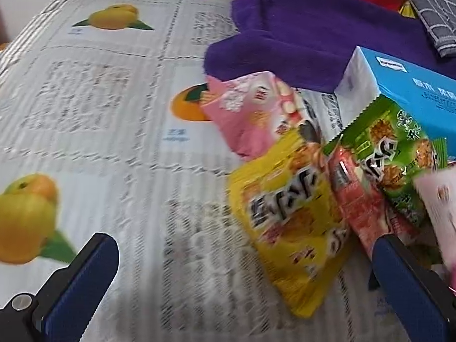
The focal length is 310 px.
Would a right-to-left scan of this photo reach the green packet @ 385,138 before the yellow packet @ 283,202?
yes
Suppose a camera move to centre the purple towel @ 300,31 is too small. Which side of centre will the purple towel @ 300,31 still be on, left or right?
right
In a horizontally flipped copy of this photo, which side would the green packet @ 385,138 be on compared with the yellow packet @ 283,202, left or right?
left
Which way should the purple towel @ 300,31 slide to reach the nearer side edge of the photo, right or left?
right
